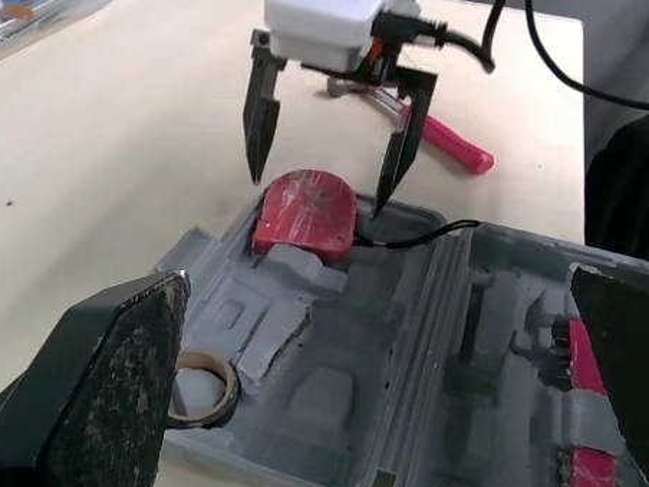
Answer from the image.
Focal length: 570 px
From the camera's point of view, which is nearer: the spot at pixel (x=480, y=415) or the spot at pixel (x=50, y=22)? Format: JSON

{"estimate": "spot at pixel (x=480, y=415)"}

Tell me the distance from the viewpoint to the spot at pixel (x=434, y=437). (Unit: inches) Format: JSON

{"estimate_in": 9.5}

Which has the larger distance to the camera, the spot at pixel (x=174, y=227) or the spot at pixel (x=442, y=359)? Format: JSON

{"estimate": "spot at pixel (x=174, y=227)"}

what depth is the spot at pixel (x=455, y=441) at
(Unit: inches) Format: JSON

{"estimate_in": 9.5}

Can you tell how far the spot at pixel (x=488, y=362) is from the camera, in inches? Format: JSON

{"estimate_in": 10.8}

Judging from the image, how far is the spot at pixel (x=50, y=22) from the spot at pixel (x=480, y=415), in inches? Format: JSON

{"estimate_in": 23.6}

